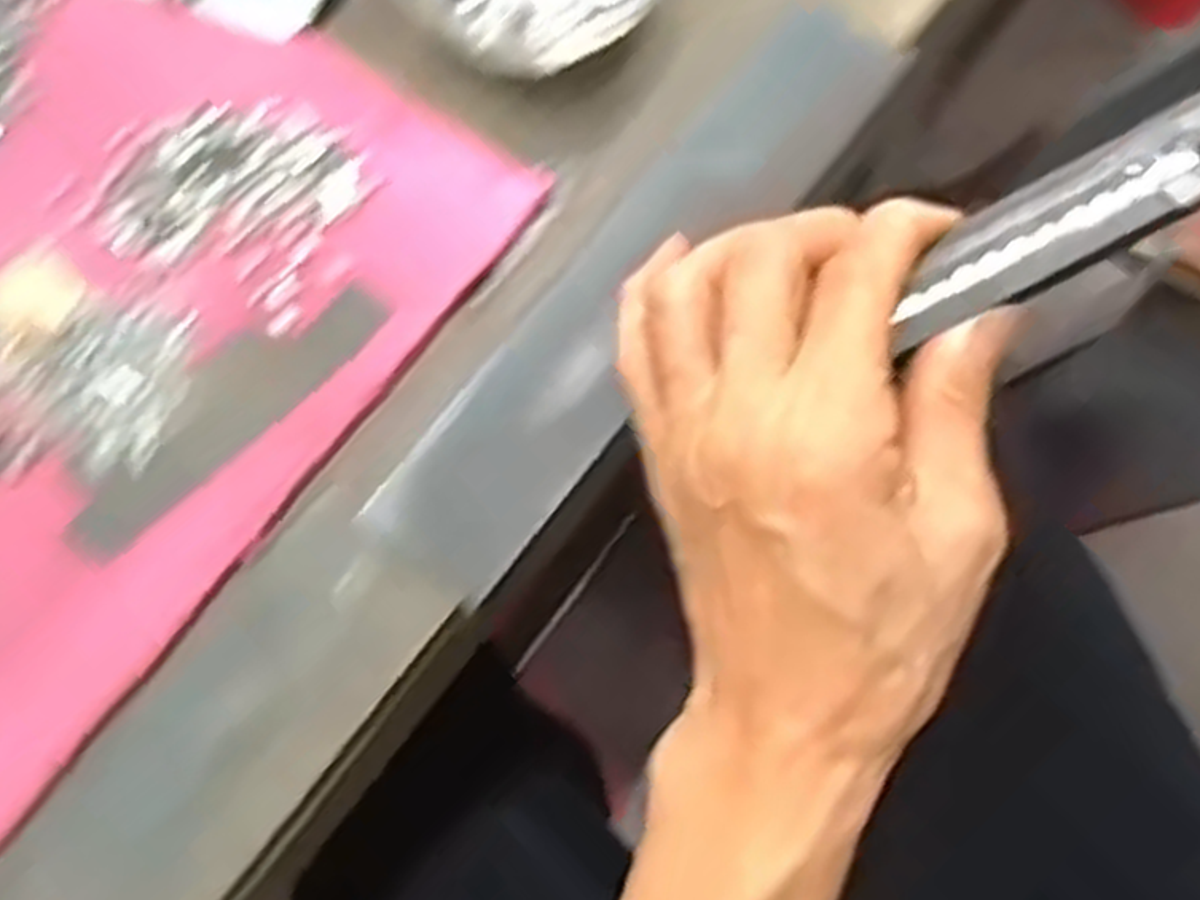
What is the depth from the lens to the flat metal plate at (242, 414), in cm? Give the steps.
Opposite edges: (66, 537), (361, 289)
Real size across the line of sight ~ 12.7 cm
Apparent size = sqrt((361 - 66)**2 + (537 - 289)**2) = 385 px
Focal length ~ 1210 px
Distance = focal length * real size / apparent size = 1210 * 12.7 / 385 = 39.9 cm
